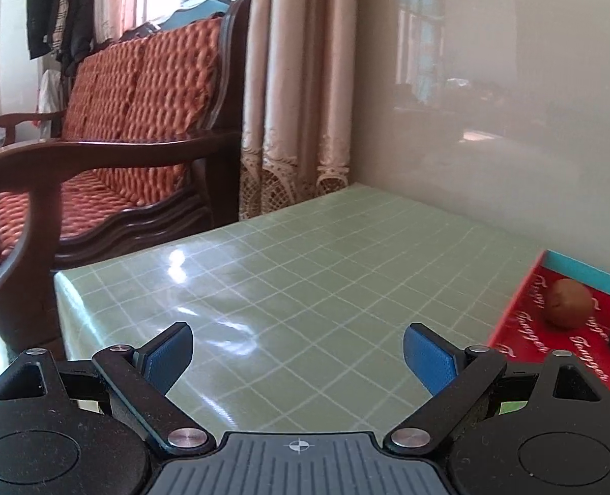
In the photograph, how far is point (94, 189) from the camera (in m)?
1.068

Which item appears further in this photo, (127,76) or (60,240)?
(127,76)

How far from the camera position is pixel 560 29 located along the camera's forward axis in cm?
39.7

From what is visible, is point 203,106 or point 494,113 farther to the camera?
point 203,106

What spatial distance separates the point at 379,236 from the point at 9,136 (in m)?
1.915

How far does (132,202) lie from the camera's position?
96.9 centimetres

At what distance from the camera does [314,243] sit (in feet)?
1.461

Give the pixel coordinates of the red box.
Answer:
(524, 292)

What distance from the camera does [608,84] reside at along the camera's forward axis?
0.375 meters

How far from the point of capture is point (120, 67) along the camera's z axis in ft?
3.662

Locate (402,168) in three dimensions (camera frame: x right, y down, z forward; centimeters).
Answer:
(17.7, -14.2, 66.7)

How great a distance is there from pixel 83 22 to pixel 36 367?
213.7cm

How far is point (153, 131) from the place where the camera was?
89.5cm

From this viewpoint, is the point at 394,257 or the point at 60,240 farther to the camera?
the point at 60,240

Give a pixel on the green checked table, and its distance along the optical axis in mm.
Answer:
(300, 272), 384 mm

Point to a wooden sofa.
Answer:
(117, 171)

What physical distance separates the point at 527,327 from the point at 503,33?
1.468 feet

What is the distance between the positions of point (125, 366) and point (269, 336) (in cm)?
21.4

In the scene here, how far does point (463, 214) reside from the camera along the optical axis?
60.7 cm

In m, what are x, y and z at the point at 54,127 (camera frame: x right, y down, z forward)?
(-1.392, -0.657, 1.700)
